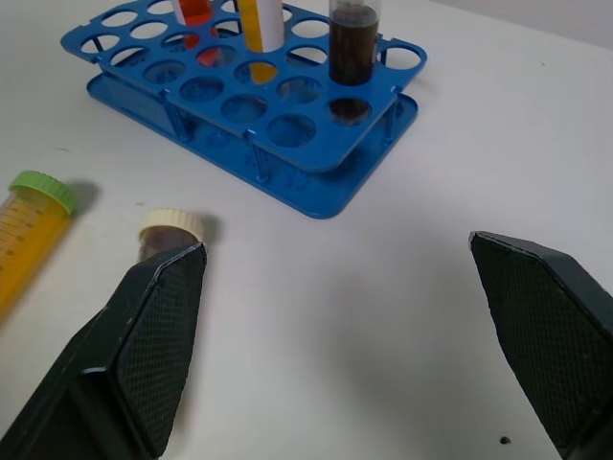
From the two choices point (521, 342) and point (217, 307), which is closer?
point (521, 342)

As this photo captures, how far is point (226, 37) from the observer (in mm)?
282

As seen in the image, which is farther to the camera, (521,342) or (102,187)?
(102,187)

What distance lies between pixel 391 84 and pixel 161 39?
180mm

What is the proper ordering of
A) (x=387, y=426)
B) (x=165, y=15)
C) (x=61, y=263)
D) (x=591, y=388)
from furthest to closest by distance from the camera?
(x=165, y=15)
(x=61, y=263)
(x=387, y=426)
(x=591, y=388)

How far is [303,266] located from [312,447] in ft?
0.302

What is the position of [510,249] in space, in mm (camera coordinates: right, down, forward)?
(46, 5, 83)

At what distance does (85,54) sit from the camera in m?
0.273

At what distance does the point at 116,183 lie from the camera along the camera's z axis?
0.866 feet

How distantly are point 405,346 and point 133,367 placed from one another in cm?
15.2

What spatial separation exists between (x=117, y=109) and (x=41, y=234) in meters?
0.137

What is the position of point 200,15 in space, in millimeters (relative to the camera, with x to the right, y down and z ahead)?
(-79, -165, 291)

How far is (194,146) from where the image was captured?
273mm

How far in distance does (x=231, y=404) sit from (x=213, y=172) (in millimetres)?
157

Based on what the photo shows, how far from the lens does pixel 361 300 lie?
0.669 ft

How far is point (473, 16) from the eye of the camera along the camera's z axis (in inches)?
15.00

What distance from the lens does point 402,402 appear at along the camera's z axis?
17.2 centimetres

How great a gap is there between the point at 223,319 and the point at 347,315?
6.6 centimetres

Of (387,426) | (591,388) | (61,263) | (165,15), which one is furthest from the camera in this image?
(165,15)

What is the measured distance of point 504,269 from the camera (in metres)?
0.085

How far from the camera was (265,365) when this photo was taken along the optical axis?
7.36 inches

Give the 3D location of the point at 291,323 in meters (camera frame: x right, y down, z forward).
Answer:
(-0.005, 0.050, 0.199)

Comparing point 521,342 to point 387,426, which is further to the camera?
point 387,426
